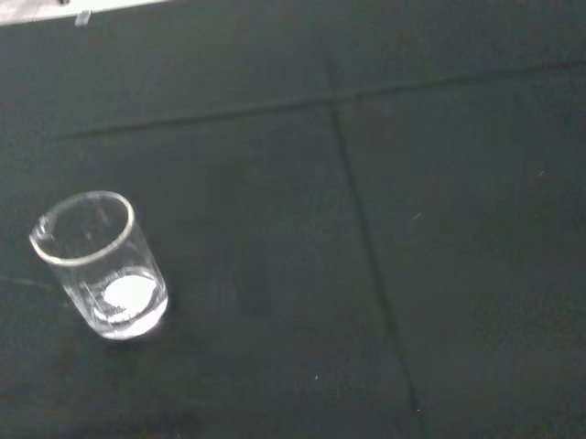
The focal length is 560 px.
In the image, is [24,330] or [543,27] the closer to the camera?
[24,330]

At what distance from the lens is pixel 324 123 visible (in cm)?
60.5

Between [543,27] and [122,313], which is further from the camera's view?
[543,27]

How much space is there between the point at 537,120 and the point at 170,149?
381 millimetres

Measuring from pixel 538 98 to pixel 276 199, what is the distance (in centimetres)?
30.2

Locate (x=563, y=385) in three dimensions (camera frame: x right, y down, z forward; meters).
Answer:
(0.177, 0.109, 0.373)

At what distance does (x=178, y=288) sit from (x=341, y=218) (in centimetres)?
15.6

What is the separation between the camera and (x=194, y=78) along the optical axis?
70.3 centimetres

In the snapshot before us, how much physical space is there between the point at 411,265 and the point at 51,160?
1.330ft

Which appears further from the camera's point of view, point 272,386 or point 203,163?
point 203,163

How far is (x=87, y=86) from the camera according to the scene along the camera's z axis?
2.350ft

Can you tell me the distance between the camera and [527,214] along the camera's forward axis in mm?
482

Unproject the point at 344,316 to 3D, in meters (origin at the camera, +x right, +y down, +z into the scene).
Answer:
(0.038, 0.074, 0.428)

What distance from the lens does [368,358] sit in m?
0.401

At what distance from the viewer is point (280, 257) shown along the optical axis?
0.478 m

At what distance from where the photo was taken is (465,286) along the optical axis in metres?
0.436

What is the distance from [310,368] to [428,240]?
0.153 metres

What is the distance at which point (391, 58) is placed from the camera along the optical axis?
0.685 m

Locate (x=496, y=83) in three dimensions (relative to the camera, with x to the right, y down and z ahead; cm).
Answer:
(22.2, -15.1, 62.2)

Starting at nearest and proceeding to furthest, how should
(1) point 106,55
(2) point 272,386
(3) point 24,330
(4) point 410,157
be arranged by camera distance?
(2) point 272,386
(3) point 24,330
(4) point 410,157
(1) point 106,55

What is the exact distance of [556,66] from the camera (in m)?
0.632

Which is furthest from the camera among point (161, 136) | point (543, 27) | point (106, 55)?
point (106, 55)

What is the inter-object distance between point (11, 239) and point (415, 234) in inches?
14.70
